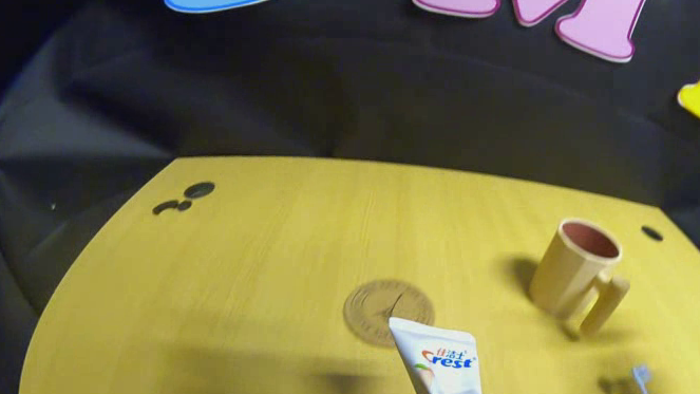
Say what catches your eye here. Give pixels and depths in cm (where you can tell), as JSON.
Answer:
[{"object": "round brown coaster", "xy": [388, 311]}, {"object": "white toothpaste tube", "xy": [449, 393], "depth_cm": 10.8}, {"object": "pale wooden counter", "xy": [208, 330], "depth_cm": 29.9}, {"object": "beige cup", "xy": [578, 275], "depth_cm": 26.2}]

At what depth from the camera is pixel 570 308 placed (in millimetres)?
285

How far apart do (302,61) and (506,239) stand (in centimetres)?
42.6

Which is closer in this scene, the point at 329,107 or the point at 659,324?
the point at 659,324

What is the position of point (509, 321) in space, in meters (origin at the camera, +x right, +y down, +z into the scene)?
(0.162, 0.145, 0.297)

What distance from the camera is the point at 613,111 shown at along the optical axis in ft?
1.45

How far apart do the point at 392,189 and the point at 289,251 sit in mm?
214

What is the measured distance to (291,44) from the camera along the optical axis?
45.7cm

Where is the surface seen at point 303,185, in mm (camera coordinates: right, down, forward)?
(-76, -23, 549)

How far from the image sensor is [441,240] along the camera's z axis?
0.42 metres

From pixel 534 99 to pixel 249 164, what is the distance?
505 millimetres

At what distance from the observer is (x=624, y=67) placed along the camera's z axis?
38.8 centimetres

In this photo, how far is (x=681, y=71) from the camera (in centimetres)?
34.8

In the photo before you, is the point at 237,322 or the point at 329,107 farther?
the point at 329,107

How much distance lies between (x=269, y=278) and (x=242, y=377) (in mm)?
133

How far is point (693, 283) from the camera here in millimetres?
348

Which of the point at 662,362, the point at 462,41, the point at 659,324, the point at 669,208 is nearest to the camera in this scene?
the point at 662,362

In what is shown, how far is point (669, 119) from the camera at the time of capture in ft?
1.35
